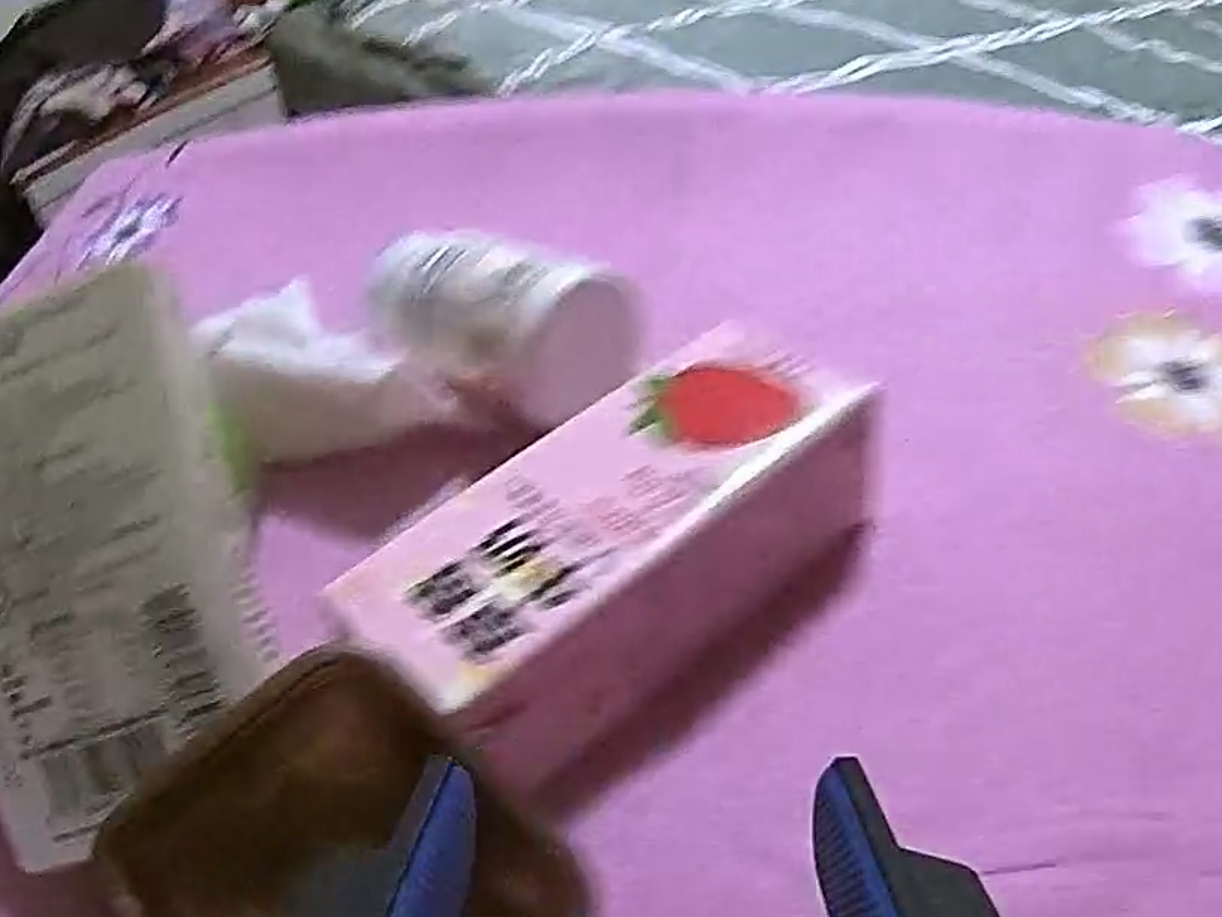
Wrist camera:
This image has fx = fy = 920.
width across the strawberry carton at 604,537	58 millimeters
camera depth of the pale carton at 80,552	162 millimeters
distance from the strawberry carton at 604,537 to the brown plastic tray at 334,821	76 millimeters
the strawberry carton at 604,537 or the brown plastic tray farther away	the strawberry carton
